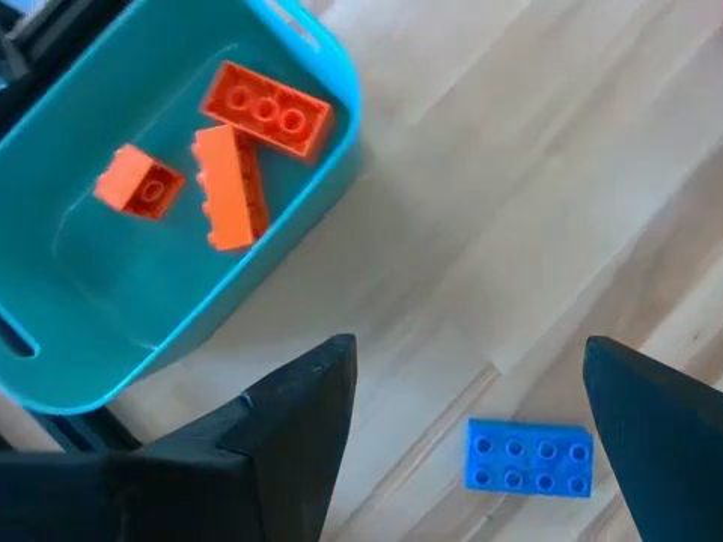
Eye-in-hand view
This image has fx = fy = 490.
If the column index for the blue brick at pixel (527, 458) were accidentally copied from the orange brick at pixel (139, 185), would it be too large or too small, with columns numbered left to right? too small
Which side of the gripper, from the camera's view, would a correct description put the orange block at pixel (256, 104) on, left or right? left
Filling the blank in 'the orange brick at pixel (139, 185) is to the ___ of the orange block at pixel (256, 104)', which word makes it true, left or right? left
If the blue brick at pixel (527, 458) were knocked straight sideways toward the closer of the photo's left and right edges, which edge would it head for, left or right? right
